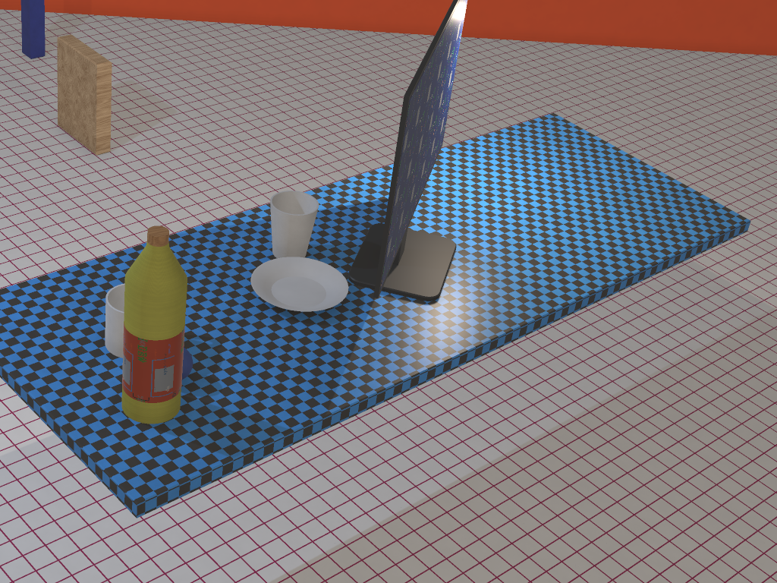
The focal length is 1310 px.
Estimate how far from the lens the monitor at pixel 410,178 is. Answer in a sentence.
The estimated depth of the monitor at pixel 410,178 from the camera is 7.2 ft.
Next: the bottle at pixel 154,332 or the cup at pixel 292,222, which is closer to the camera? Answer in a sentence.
Of the bottle at pixel 154,332 and the cup at pixel 292,222, the one in front from the camera's view is the bottle.
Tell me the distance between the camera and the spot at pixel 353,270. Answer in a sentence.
Seen from the camera, the spot at pixel 353,270 lies at a depth of 7.8 ft.
